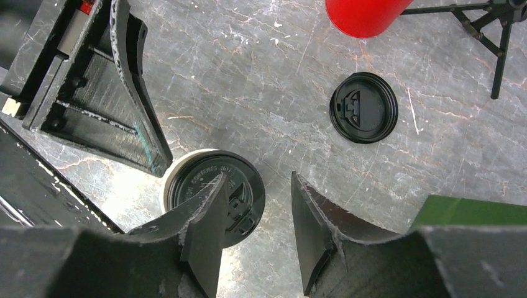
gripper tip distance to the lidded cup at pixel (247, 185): 4 inches
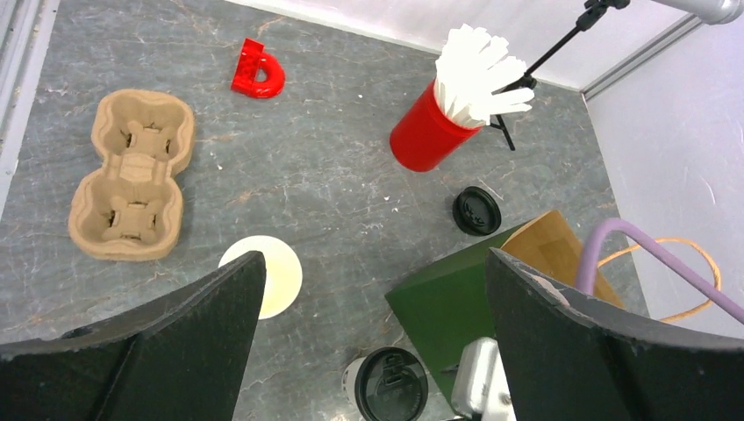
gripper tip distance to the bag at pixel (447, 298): 12 inches
